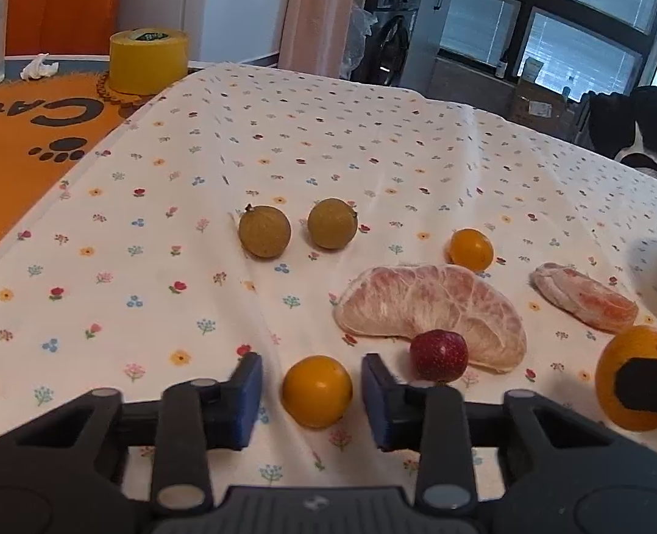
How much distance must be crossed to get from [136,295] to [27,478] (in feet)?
0.441

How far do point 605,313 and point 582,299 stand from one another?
0.017m

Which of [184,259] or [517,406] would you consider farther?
[184,259]

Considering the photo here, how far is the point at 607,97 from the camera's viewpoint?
106.4cm

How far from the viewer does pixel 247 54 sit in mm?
977

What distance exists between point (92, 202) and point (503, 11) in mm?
2822

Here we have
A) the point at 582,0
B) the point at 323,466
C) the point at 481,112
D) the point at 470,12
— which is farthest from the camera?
the point at 470,12

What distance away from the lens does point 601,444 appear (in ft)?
0.233

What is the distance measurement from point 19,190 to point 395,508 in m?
0.277

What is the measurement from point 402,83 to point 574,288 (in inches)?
84.52

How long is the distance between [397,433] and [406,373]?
81mm

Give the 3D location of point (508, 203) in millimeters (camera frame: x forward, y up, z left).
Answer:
(321, 47, -136)

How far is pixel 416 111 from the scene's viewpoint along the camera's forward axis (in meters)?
0.445

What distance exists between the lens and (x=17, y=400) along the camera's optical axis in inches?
5.21

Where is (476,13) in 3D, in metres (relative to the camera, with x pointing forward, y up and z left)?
(2.377, 1.554, -0.923)

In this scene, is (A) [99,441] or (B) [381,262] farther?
(B) [381,262]

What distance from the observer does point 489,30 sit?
2400 millimetres

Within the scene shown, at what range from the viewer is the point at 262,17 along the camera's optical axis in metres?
0.960

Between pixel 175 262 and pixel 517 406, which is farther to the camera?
pixel 175 262

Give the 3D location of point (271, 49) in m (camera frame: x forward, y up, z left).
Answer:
(1.062, 0.557, 0.143)

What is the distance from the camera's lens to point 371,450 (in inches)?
5.98

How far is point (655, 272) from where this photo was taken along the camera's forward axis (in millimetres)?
292

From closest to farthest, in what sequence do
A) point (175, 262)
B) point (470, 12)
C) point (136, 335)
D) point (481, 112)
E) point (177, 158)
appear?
point (136, 335), point (175, 262), point (177, 158), point (481, 112), point (470, 12)
